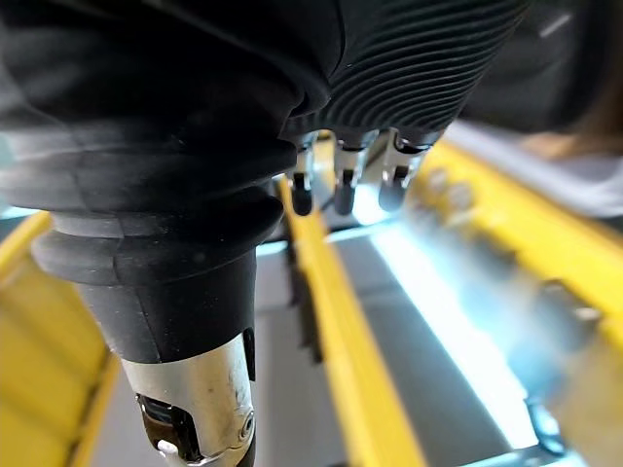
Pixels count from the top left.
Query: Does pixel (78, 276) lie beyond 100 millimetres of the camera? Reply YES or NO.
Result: NO
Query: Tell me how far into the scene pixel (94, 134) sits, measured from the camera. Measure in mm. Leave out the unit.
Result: 47
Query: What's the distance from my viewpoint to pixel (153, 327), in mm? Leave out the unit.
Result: 70
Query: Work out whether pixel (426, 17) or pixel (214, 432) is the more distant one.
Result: pixel (214, 432)
